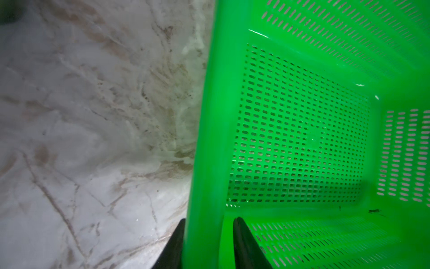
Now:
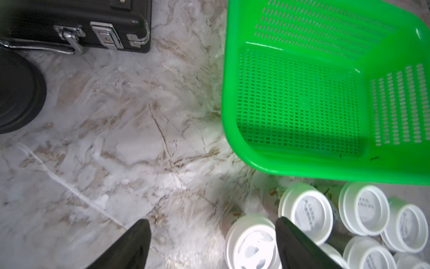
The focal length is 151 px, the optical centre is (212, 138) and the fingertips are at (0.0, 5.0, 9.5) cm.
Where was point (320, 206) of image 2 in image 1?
out of view
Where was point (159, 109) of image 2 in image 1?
[52, 165]
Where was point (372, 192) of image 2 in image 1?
out of view
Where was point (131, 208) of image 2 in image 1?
out of view
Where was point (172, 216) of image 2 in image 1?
out of view
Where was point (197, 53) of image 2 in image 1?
[146, 39]
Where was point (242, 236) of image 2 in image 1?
out of view
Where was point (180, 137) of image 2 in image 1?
[106, 215]
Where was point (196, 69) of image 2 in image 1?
[143, 75]
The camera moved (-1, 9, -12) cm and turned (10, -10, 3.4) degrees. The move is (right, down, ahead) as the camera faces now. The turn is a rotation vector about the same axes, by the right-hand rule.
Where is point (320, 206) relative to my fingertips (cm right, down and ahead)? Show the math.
Match in image 1: out of view, so can't triangulate
Depth ≈ 19.9 cm
Right of the camera ≈ 14.3 cm
Down from the camera ≈ 8.3 cm
Offset = (right, down, depth) - fingertips = (14.3, 8.3, 19.9) - (0.0, 5.0, 9.5) = (14.3, 3.3, 10.4) cm
Is that point where the fingertips would close? no
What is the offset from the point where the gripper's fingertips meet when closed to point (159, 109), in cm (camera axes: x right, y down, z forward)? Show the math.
Match in image 1: (52, 165)
Lens distortion: small
Corrected for the turn = (52, 165) rotated by (-10, 10, -3.4) degrees = (96, 195)
Shift in y = 195 - 109 = 86 px
Pixels from centre = 195 - 138 = 57 px
Depth = (focal length * move down - pixels from centre * move ahead) / shift = (151 * 9 - 57 * (-12)) / 86 = (1359 - (-684)) / 86 = 2043 / 86 = 23.8 cm
Right of the camera ≈ -8.4 cm
Down from the camera ≈ -4.2 cm
Offset = (right, down, depth) - fingertips = (-8.4, -4.2, 23.8) - (0.0, 5.0, 9.5) = (-8.4, -9.2, 14.3) cm
Is that point where the fingertips would close? no
